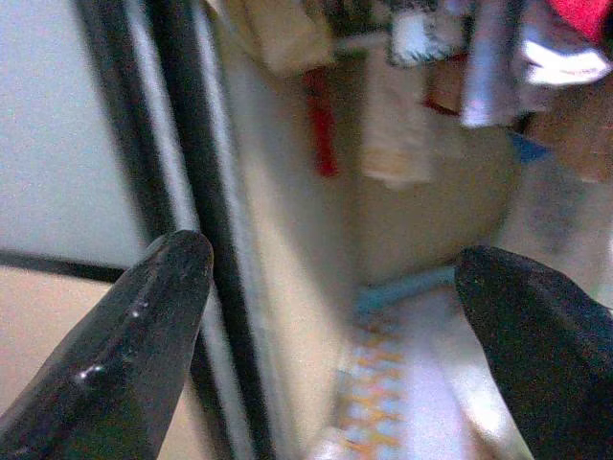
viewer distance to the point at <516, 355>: 8cm.
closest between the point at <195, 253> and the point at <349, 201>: The point at <195, 253>.
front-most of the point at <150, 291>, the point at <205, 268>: The point at <150, 291>.
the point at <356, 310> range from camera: 88cm.
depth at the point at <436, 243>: 84cm.
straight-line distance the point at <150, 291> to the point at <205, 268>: 2cm.
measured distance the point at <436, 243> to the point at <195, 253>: 82cm.
